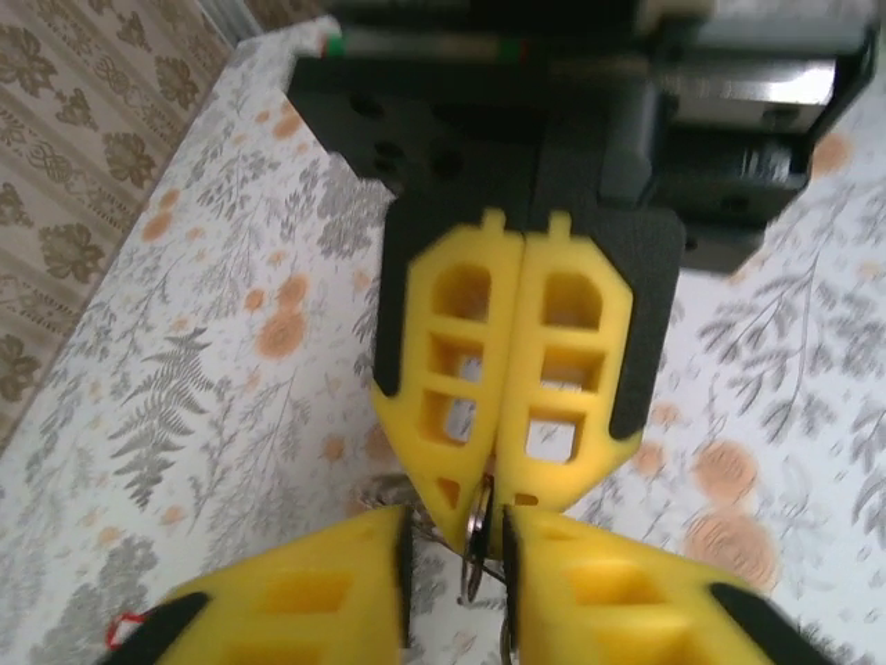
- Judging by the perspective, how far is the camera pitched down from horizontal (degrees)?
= 53
